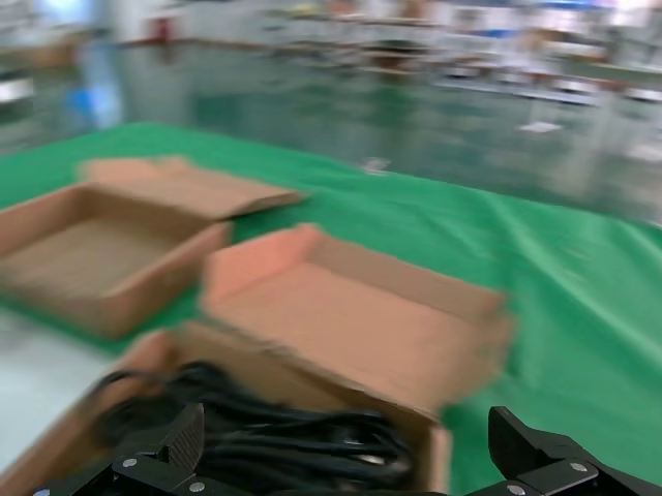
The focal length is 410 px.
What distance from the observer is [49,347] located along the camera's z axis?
1.286 ft

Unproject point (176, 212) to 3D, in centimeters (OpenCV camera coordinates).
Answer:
(-20.2, -4.9, 52.1)

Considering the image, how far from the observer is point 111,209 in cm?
56.7

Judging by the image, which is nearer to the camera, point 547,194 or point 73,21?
point 547,194

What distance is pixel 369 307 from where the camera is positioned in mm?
434

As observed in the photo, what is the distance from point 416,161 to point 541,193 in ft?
2.817

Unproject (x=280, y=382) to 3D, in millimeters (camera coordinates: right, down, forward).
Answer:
(-44, 110, 337)

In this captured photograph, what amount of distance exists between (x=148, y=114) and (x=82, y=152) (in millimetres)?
3339

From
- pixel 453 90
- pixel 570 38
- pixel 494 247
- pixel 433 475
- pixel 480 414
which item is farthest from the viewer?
pixel 453 90

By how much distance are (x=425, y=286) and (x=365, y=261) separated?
0.081m

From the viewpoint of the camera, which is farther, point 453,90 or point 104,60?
point 104,60

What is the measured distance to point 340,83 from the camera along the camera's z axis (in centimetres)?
477.2

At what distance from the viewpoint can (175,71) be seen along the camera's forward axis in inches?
197.11

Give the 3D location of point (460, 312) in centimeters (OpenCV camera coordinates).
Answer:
(13.7, 6.7, 43.4)

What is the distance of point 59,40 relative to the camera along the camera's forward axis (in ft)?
16.168

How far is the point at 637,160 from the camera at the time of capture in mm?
2951

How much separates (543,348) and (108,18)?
6.737 m

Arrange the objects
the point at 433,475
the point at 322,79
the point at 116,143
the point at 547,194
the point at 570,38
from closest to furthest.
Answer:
the point at 433,475
the point at 116,143
the point at 547,194
the point at 570,38
the point at 322,79

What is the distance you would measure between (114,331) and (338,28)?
18.114 ft

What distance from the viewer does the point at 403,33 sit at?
4756 millimetres

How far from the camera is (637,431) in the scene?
331mm

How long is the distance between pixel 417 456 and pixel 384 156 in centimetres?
282.9

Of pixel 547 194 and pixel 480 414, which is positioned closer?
pixel 480 414
